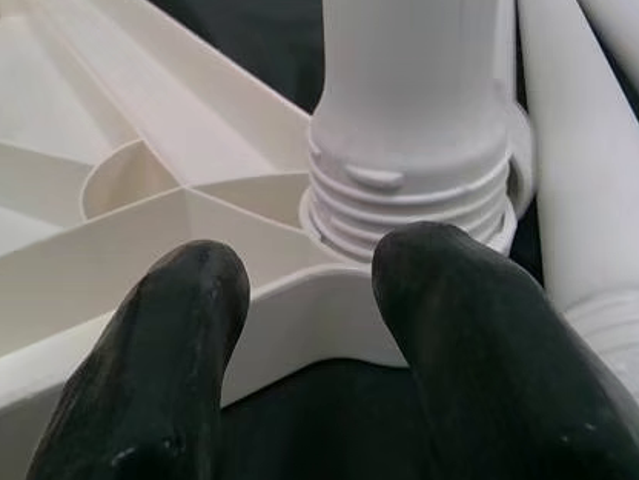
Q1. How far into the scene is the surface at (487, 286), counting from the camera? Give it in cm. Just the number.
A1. 7.4

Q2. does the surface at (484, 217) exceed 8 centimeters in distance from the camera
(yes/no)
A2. yes

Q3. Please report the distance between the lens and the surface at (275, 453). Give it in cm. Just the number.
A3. 14.6

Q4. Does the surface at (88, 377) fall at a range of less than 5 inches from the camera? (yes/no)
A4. yes

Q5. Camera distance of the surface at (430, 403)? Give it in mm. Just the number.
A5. 79

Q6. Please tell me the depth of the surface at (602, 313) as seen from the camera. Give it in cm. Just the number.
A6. 13.4

